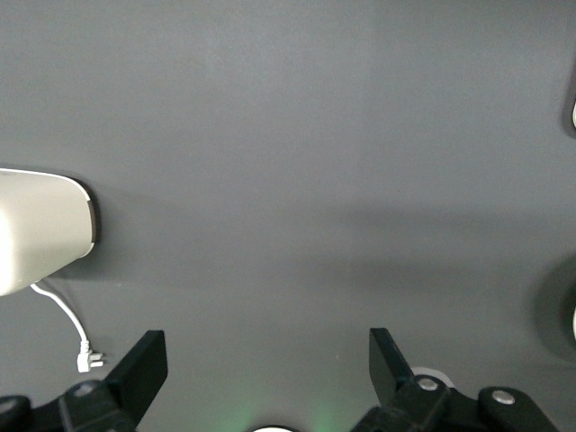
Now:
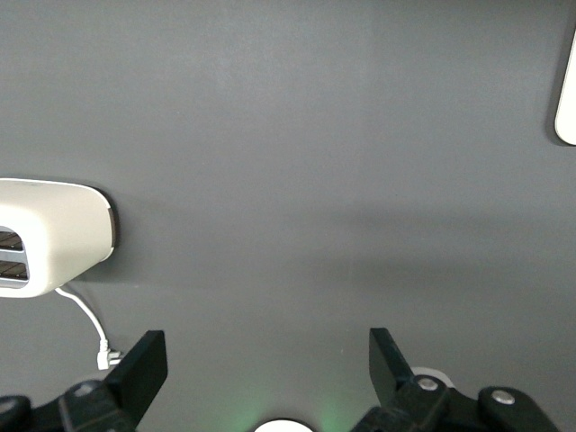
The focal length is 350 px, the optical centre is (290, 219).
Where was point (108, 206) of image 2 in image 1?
[87, 198]
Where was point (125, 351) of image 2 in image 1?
[109, 352]
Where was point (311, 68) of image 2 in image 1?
[308, 51]
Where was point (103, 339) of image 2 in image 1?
[84, 340]
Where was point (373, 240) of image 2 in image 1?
[373, 239]
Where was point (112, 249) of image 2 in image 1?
[93, 245]
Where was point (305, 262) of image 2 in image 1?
[299, 261]
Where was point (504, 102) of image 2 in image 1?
[518, 90]
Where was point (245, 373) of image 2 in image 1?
[234, 378]
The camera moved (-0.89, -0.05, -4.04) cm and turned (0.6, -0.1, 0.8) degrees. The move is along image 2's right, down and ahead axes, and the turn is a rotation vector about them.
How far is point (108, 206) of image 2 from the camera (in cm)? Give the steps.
Same point in image 1: (87, 198)
Lens distortion: small
With the camera's turn undone = (87, 198) rotated by (-0.6, 0.1, -0.8) degrees = (88, 205)
Shift in x = 88 − 108 = -20 px
Pixels from centre = 88 − 290 = -202 px
Depth = (focal length × move right − pixels from centre × move ahead) / shift = (350 × (-0.89) − (-202) × (-4.04)) / (-20) = (-311.5 − 816.08) / (-20) = -1127.58 / (-20) = 56.4 cm
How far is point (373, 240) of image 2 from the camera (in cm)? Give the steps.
Same point in image 1: (373, 239)
Lens distortion: small
With the camera's turn undone = (373, 239) rotated by (-0.6, 0.1, -0.8) degrees = (374, 242)
Shift in y = 242 − 240 = 2 px, too small to triangulate
Depth ≈ 56.3 cm
